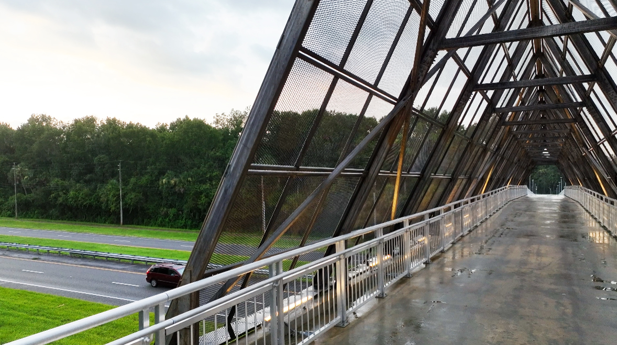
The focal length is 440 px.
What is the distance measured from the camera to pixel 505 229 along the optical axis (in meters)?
14.7

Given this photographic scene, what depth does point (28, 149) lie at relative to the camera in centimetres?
6612

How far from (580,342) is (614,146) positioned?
12.8 m

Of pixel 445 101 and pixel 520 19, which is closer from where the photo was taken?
pixel 445 101

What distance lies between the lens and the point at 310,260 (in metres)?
8.58

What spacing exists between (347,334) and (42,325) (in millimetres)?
19874

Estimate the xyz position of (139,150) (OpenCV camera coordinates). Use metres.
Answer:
(-24.85, -3.23, 64.31)

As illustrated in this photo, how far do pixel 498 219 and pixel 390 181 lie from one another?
9.53 meters

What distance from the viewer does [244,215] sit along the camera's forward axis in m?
6.32

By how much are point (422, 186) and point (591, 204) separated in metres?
11.2

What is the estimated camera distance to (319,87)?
652cm

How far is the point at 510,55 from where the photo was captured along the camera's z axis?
15188 mm

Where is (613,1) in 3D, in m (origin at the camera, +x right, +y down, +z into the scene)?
(4.59, -2.58, 6.61)

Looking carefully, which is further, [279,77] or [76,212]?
[76,212]

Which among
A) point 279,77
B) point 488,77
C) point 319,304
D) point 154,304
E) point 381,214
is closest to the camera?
point 154,304

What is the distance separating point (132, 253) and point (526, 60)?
99.4ft

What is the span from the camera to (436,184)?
15.8 meters

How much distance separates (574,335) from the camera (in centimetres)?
465

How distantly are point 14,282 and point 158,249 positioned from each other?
11601 mm

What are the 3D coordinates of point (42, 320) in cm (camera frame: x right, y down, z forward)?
(-1191, 660, 1961)

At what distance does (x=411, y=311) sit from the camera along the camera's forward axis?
5469mm

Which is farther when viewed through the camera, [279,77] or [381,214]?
[381,214]

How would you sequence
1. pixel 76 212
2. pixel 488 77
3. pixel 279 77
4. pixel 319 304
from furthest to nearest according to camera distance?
pixel 76 212 → pixel 488 77 → pixel 279 77 → pixel 319 304
